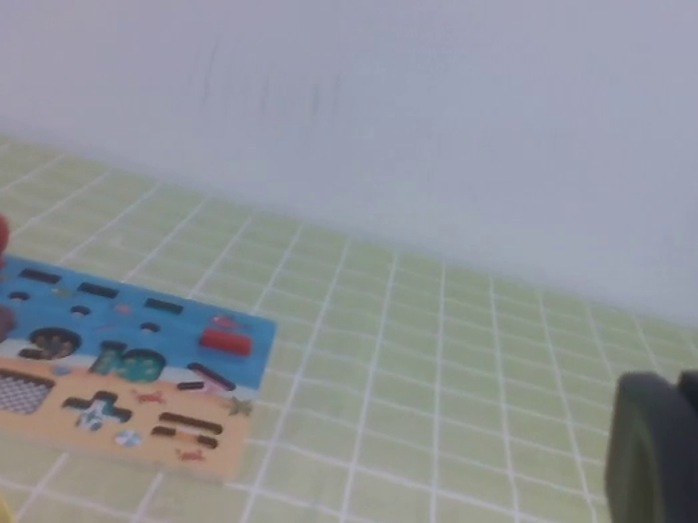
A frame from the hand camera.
Where in the image do you see the board, and how far from the camera (in cm)?
95,348, 49 centimetres
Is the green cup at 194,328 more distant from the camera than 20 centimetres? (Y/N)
I can't spot any green cup.
